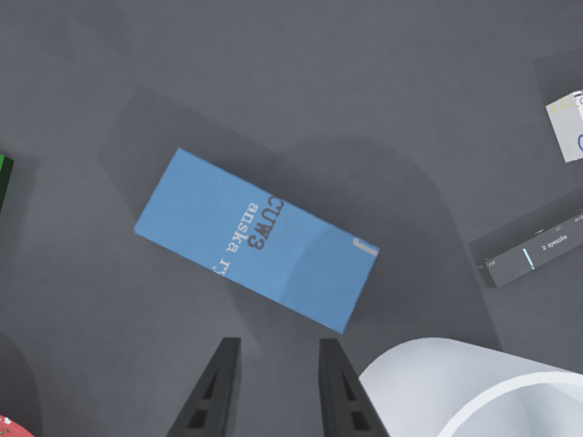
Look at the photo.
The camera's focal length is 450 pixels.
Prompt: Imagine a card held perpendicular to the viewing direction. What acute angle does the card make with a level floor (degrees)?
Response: 10

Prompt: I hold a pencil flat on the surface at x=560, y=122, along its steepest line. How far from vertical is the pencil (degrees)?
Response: 0

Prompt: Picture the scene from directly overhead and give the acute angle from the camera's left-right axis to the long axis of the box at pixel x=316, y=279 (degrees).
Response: 26

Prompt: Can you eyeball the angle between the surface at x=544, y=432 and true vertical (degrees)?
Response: 1

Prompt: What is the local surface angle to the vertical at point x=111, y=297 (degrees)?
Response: 90

